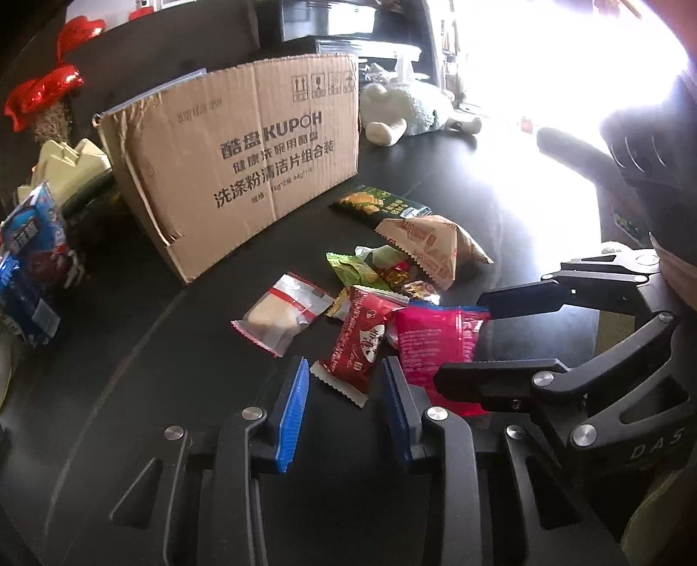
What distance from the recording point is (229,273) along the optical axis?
20.4 cm

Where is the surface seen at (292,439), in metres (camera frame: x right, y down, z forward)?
(-0.018, 0.048, 0.079)

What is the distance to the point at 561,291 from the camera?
0.11m

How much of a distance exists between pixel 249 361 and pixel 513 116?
4.01 meters

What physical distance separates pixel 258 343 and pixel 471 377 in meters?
0.12

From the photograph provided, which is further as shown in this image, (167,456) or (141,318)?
(141,318)

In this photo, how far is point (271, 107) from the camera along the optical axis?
16.5 cm

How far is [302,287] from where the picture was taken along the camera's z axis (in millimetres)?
187

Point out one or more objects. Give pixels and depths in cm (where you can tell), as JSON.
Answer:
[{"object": "red packet", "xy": [360, 344], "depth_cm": 13.8}, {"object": "tan bag", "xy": [431, 248], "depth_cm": 17.4}, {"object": "pink packet", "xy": [436, 344], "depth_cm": 12.6}, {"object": "clear white packet", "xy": [283, 311]}, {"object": "white plush toy", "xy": [405, 113], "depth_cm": 37.6}, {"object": "dark green packet", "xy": [384, 205], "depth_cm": 24.0}]

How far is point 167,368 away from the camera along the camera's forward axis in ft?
0.49

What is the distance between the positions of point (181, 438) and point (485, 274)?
0.22m

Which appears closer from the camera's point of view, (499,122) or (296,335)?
(296,335)

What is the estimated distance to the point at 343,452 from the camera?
0.396ft

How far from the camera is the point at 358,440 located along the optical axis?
0.12 metres

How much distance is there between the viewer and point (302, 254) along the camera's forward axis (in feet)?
0.70

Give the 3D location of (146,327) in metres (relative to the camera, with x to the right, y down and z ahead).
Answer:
(-0.158, 0.025, 0.170)

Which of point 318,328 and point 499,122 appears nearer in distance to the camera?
point 318,328

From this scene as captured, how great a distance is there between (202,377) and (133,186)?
0.13 meters
